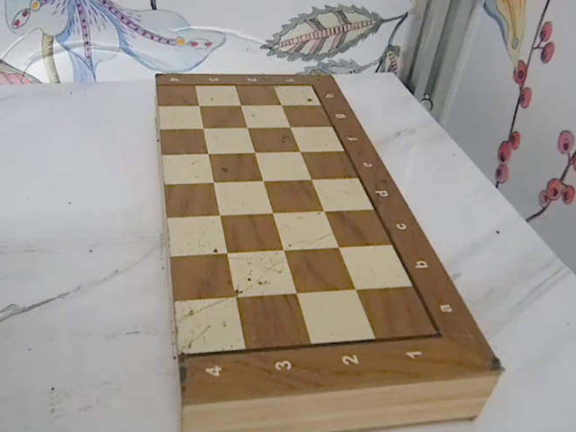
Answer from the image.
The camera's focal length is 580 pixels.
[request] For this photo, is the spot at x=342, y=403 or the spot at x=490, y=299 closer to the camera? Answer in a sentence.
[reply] Between the spot at x=342, y=403 and the spot at x=490, y=299, the one that comes first in depth is the spot at x=342, y=403.
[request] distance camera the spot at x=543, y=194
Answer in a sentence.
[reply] By my estimate, the spot at x=543, y=194 is 43.2 cm from the camera.
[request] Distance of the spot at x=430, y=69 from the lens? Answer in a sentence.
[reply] The spot at x=430, y=69 is at a depth of 52.7 cm.
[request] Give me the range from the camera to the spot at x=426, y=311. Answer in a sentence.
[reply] Looking through the camera, the spot at x=426, y=311 is about 23.9 cm away.
